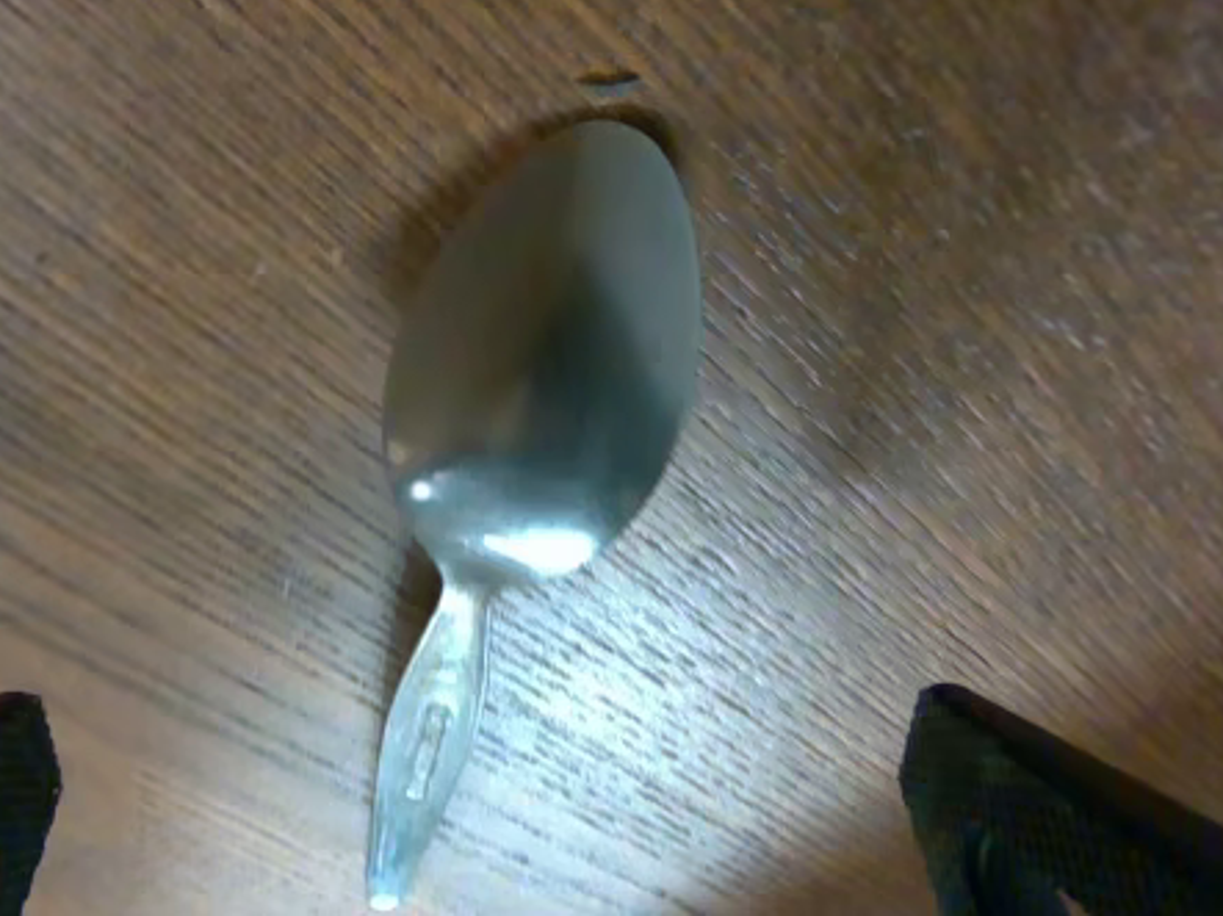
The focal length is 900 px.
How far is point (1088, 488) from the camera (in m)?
0.104
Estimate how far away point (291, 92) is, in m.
0.082
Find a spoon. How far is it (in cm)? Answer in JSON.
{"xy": [549, 339], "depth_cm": 8.0}
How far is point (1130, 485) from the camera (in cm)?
10.4
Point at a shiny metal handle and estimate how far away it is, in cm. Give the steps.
Position in the image: (433, 720)
Endpoints: (385, 737), (466, 757)
Apparent span = sqrt((466 - 385)^2 + (757 - 737)^2) = 83 px
True span ≈ 1.1 cm
Depth = focal length * true span / apparent span = 900 * 1.1 / 83 = 11.9 cm
